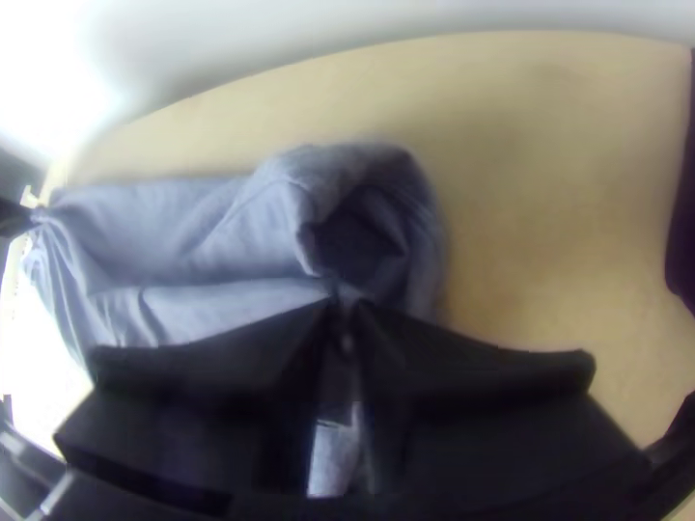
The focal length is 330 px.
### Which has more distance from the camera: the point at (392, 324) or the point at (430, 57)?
the point at (430, 57)

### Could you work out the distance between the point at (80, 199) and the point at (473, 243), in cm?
40.1 centimeters

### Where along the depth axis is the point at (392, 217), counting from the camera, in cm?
14.1 centimeters

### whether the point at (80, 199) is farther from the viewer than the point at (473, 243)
yes

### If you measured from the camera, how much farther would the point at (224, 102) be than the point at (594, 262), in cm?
12.7 centimeters

